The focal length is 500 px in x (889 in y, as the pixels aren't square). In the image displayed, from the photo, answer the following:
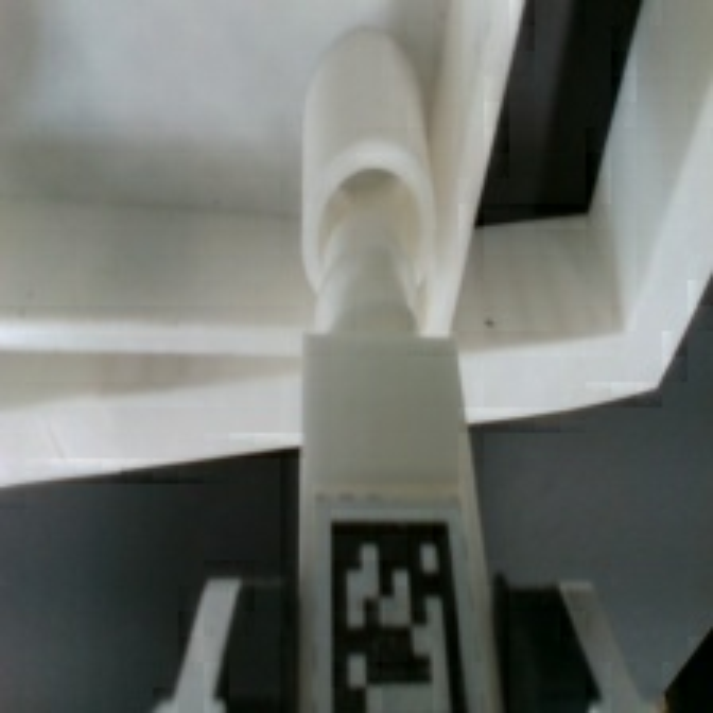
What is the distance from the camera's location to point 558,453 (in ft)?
0.752

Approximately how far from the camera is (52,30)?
12.0cm

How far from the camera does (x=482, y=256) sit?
0.159m

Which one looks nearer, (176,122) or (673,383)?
(176,122)

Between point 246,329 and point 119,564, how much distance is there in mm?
143

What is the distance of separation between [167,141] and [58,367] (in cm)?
4.8

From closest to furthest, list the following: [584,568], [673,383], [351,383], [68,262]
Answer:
[351,383]
[68,262]
[673,383]
[584,568]

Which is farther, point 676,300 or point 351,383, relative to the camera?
point 676,300

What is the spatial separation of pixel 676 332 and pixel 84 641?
11.17 inches

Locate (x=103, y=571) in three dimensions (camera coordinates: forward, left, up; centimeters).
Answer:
(23.9, 12.2, -5.9)

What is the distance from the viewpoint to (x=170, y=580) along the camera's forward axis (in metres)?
0.248

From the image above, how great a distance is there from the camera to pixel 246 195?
0.147 m

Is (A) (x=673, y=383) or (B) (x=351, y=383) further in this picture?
(A) (x=673, y=383)

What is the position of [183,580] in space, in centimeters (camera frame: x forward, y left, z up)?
(25.0, 8.8, -6.4)

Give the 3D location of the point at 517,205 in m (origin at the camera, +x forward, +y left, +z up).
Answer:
(0.162, -0.050, 0.026)

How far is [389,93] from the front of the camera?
4.82 inches

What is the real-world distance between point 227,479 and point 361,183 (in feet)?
0.440

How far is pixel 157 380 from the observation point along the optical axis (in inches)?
5.63

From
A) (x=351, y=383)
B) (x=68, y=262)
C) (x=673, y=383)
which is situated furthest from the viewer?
(x=673, y=383)

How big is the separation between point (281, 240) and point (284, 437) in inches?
1.36

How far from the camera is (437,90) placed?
136 mm

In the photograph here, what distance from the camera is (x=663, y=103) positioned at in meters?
0.129

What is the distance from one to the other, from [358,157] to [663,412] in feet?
0.579
